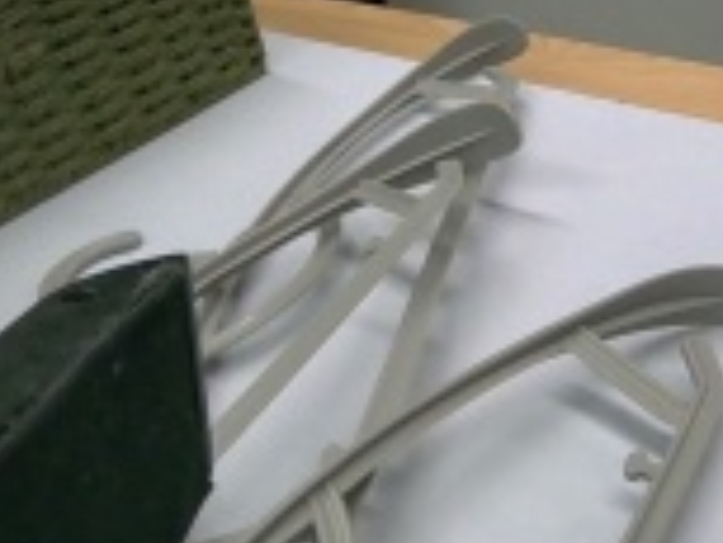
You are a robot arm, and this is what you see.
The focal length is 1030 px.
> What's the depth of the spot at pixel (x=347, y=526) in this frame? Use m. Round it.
0.31 metres.
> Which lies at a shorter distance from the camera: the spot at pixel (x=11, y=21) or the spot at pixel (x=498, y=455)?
The spot at pixel (x=498, y=455).
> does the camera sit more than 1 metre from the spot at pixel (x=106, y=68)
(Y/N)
N.
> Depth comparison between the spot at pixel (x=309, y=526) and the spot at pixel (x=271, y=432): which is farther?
The spot at pixel (x=271, y=432).
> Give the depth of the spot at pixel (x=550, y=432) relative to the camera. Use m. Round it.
0.34 metres.
